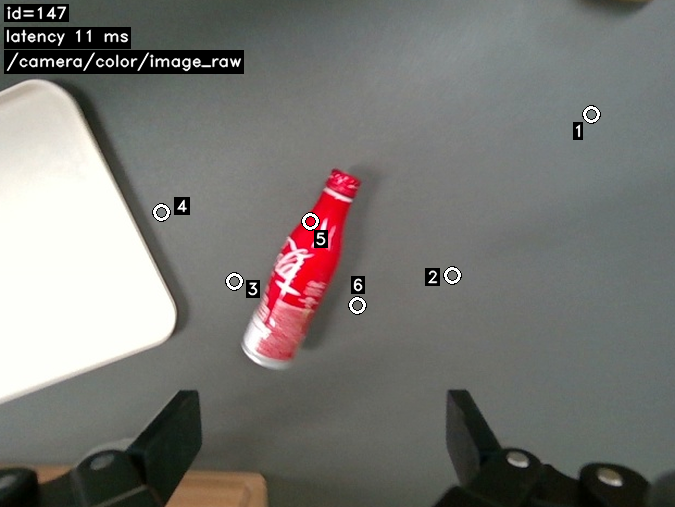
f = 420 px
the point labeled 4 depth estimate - 15.5 inches.
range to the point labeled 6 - 15.8 inches.
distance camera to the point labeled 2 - 15.4 inches.
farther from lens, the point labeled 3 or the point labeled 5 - The point labeled 3.
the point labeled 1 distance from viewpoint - 13.9 inches.
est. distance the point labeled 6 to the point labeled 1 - 10.5 inches.
